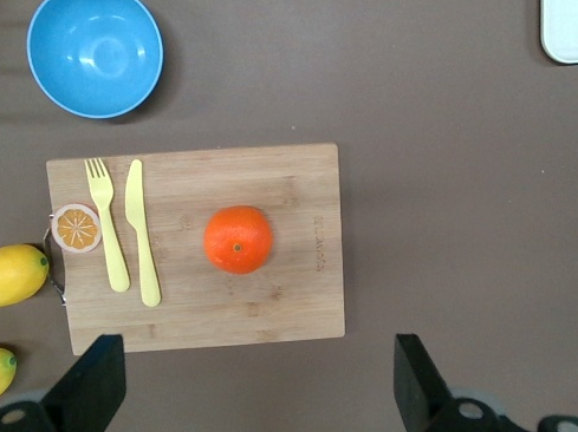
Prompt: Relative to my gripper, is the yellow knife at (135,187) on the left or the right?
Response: left

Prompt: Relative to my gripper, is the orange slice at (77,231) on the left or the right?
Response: left

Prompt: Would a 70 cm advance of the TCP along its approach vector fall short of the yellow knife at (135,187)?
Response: no

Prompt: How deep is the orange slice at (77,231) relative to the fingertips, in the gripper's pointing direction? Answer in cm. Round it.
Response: roughly 36 cm

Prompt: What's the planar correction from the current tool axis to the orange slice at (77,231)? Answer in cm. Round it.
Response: left: 23 cm; down: 4 cm

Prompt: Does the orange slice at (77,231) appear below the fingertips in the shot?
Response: no

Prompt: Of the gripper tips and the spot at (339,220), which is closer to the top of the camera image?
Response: the spot at (339,220)

